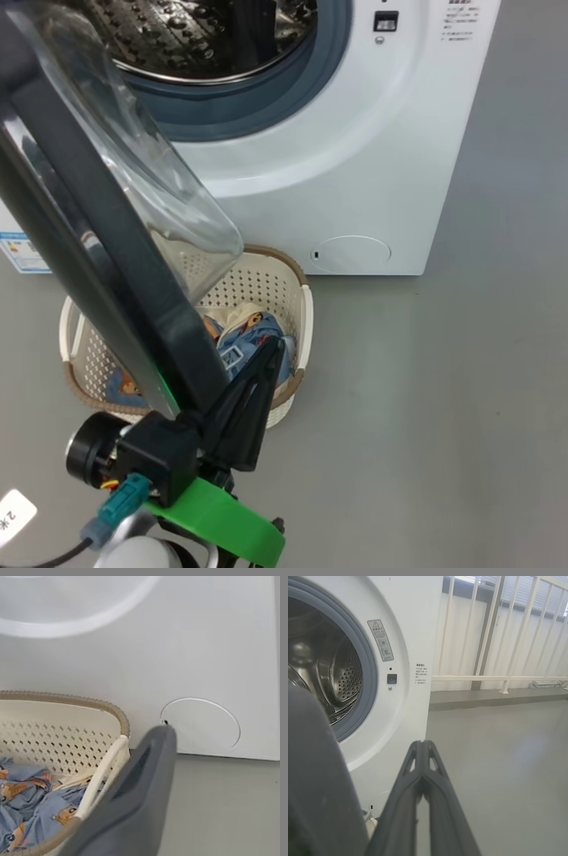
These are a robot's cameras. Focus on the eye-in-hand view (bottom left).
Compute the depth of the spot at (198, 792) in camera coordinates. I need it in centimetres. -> 62 centimetres
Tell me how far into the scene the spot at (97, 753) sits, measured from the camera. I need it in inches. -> 25 inches
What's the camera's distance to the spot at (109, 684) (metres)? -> 0.59 metres
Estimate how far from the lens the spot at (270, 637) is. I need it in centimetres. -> 45 centimetres
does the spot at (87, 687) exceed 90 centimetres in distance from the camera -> no
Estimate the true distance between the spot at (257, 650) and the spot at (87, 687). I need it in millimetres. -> 235 millimetres
